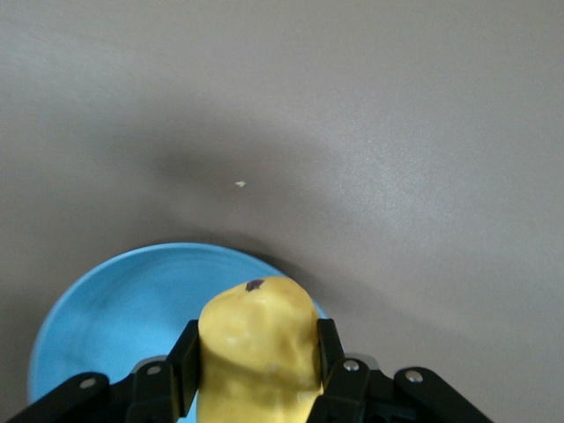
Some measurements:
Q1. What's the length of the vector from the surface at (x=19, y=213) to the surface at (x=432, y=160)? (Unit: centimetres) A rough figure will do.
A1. 26

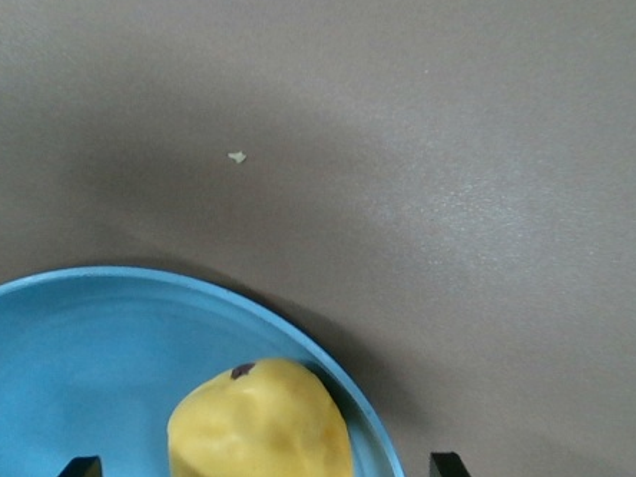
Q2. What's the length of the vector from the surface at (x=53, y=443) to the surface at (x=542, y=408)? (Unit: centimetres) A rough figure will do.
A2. 18

